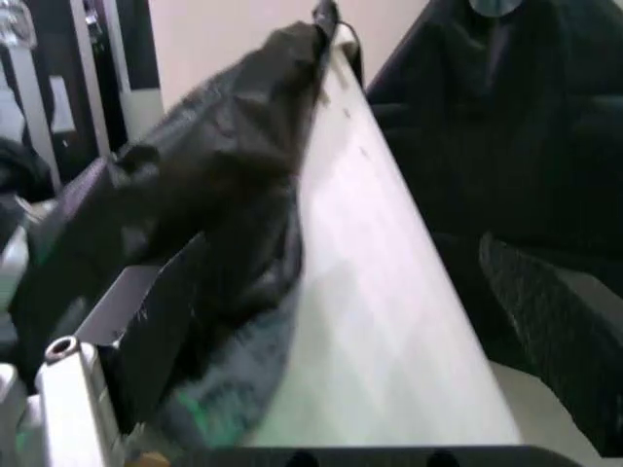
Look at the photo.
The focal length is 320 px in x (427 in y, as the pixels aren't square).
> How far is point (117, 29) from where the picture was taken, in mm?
1199 millimetres
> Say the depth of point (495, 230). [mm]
358 millimetres
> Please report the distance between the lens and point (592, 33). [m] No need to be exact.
0.29 metres
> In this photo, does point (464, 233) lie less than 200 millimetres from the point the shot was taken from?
No
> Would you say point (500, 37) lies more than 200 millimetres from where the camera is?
Yes
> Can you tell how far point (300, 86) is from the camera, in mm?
158 millimetres
